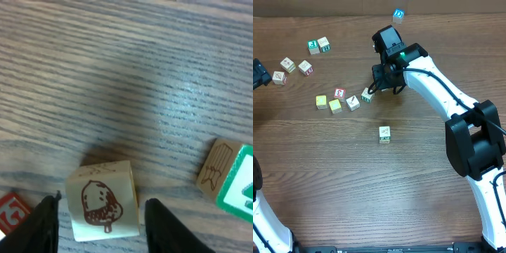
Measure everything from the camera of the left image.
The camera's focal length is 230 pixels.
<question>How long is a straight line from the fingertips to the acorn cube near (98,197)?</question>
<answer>0.8 cm.</answer>
